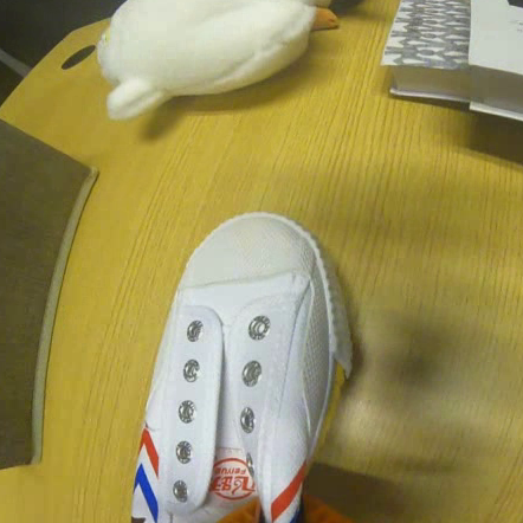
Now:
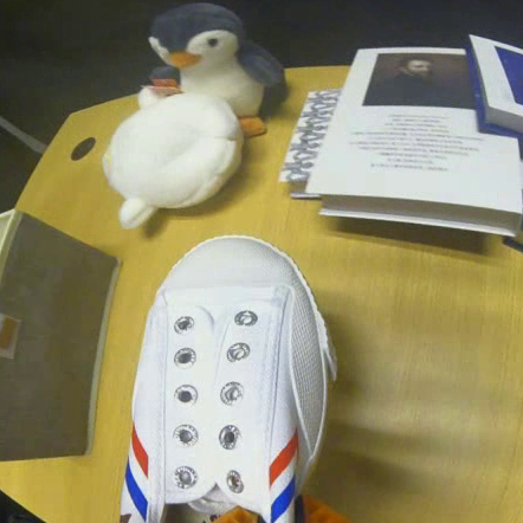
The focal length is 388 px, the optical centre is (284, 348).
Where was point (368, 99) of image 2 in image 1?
[515, 3]
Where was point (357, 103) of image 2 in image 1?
[501, 2]
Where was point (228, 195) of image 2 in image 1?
[286, 84]
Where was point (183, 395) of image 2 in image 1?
moved
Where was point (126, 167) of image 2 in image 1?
[130, 35]
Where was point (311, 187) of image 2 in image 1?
[468, 62]
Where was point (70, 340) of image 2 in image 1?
[1, 291]
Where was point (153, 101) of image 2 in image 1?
out of view
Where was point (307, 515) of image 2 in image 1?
on the gripper
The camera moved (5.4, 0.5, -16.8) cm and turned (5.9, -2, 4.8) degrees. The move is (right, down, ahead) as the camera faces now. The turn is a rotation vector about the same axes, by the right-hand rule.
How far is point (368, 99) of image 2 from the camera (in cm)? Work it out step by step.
In image 1: (515, 3)
Lens distortion: too large to triangulate
Depth by eye ≈ 28.9 cm
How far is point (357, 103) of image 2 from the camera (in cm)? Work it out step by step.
In image 1: (501, 2)
Lens distortion: too large to triangulate
Depth by eye ≈ 29.2 cm
